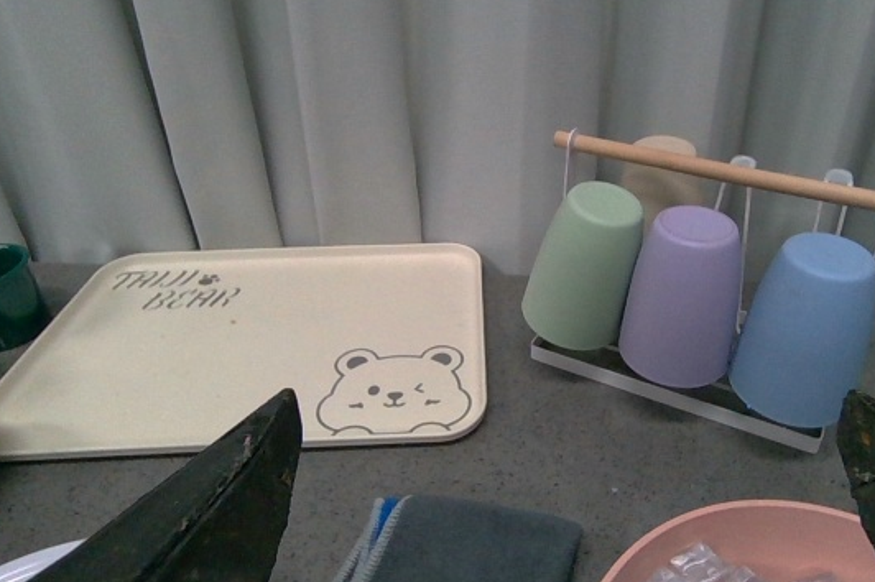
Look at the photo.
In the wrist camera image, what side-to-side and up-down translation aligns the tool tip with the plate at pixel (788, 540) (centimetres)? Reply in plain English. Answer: Depth aside, aligning with the plate at pixel (788, 540) needs a move of 12.6 cm to the right and 19.6 cm down.
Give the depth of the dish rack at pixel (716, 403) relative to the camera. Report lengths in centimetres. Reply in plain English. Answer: The distance from the camera to the dish rack is 47.7 cm.
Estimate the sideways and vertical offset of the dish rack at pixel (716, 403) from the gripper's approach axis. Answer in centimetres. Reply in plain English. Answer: The sideways and vertical offset from the gripper's axis to the dish rack at pixel (716, 403) is 14.7 cm to the right and 26.0 cm down.
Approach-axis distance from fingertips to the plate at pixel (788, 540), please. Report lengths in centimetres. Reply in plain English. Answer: Counting only the direction the gripper points, the plate at pixel (788, 540) is ahead of the jaw tips by 12.2 cm.
